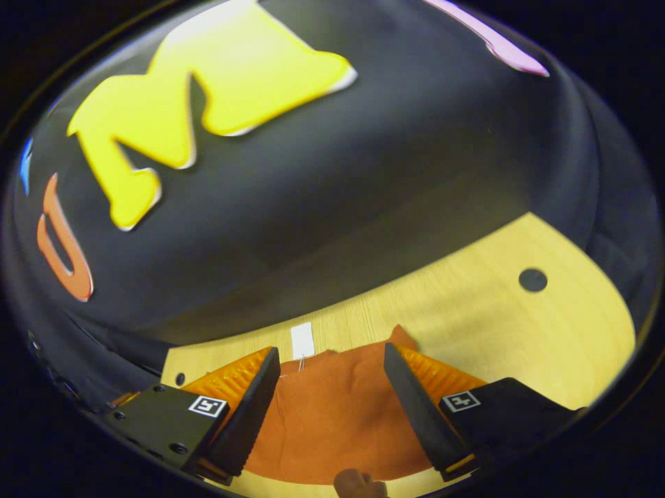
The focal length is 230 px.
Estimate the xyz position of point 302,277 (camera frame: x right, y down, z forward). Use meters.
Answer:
(-0.048, 0.050, 0.350)

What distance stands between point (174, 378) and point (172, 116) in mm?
714

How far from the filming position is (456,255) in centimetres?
41.0

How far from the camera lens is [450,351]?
26.0cm

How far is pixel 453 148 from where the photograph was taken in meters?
0.24

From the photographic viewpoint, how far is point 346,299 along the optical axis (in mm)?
439

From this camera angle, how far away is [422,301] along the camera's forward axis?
14.16 inches

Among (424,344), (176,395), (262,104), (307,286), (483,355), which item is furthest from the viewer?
(307,286)

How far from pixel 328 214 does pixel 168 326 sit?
1.542 feet

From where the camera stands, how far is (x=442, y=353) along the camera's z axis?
263 mm

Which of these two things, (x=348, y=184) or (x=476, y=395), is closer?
(x=476, y=395)

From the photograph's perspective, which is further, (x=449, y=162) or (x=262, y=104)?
(x=449, y=162)

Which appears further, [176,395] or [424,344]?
[424,344]

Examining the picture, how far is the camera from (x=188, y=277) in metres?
0.30

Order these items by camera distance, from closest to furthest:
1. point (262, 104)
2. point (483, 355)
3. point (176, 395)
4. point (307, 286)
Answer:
point (176, 395) → point (262, 104) → point (483, 355) → point (307, 286)

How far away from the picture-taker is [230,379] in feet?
0.28

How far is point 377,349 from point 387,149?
321mm

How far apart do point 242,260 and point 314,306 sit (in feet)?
0.65

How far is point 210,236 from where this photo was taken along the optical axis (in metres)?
0.26

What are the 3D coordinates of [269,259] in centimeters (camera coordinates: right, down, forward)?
(-8.8, 1.6, 30.7)

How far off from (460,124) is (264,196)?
279 millimetres

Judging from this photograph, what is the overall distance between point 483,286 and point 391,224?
0.687ft

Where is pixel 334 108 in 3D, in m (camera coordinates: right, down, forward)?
(0.002, -0.168, 0.192)
